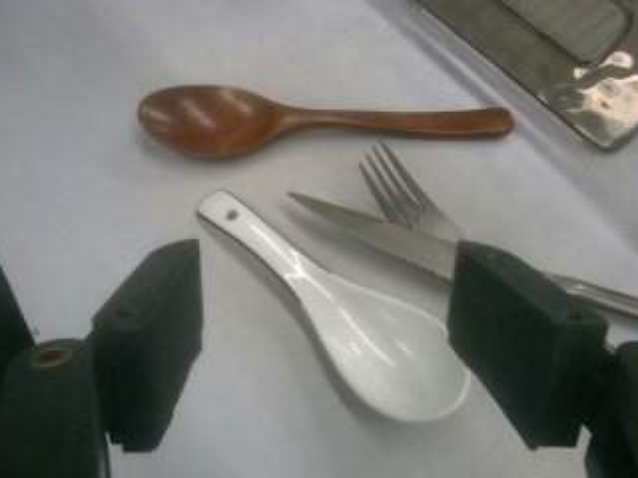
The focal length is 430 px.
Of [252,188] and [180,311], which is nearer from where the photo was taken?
[180,311]

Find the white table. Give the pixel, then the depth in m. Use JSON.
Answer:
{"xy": [46, 150], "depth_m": 0.206}

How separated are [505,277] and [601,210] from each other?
0.17m

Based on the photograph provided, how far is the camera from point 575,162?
0.737 ft

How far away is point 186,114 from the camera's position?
7.76 inches

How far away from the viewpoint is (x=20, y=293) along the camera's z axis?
17.8cm

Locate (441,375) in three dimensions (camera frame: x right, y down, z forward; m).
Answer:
(0.044, 0.049, 0.160)

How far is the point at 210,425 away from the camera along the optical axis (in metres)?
0.17

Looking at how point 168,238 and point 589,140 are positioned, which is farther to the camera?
point 589,140

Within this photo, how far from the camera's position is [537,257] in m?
0.20

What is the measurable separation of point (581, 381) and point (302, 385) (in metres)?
0.12

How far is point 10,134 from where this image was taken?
209mm

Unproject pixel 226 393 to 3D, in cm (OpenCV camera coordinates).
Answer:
(-3.7, 6.2, 17.0)

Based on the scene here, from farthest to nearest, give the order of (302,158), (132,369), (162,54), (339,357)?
(162,54) → (302,158) → (339,357) → (132,369)

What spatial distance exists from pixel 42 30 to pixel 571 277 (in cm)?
30.5

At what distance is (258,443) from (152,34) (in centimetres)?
22.2

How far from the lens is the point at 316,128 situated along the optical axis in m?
0.21

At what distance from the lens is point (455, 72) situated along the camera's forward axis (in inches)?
9.55
